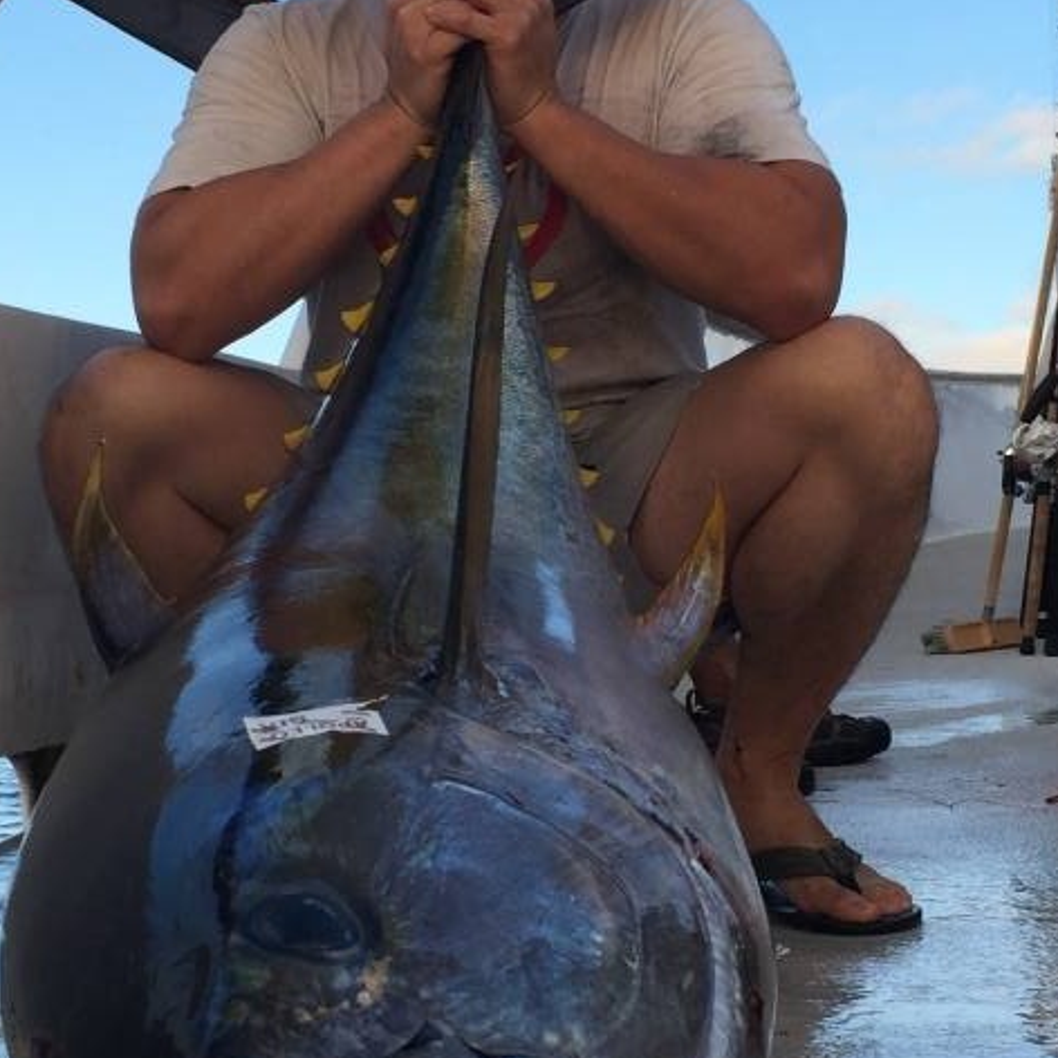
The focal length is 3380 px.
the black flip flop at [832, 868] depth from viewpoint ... 3.471 m
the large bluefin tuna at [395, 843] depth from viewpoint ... 2.201 m
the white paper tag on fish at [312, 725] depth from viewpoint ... 2.291 m
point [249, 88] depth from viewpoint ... 3.319 m
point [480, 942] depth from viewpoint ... 2.159 m
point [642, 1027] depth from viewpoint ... 2.196 m
